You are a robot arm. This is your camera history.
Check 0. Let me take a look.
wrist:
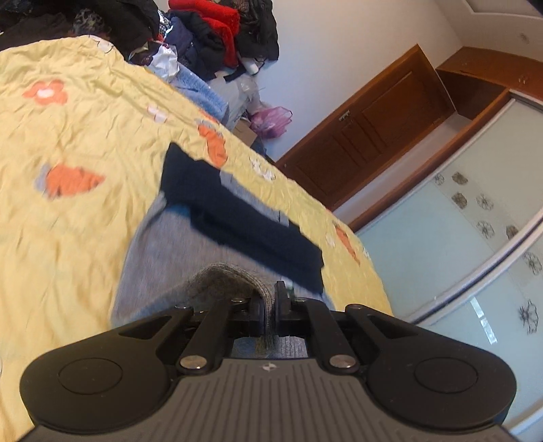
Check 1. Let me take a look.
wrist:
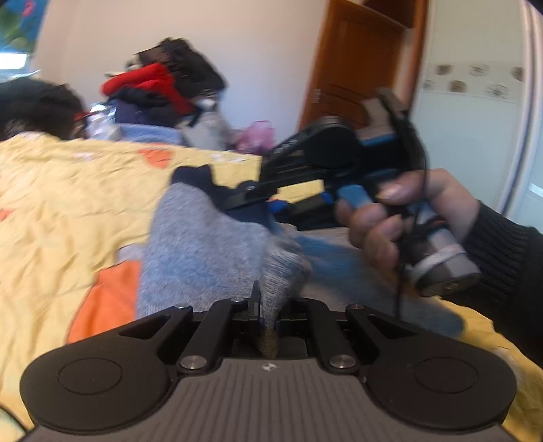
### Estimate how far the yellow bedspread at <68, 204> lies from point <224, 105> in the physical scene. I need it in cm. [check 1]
218 cm.

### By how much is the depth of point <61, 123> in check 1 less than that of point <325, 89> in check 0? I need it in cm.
158 cm.

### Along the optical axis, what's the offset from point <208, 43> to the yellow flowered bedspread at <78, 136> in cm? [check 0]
-99 cm.

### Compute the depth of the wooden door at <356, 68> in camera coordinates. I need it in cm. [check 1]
207 cm.

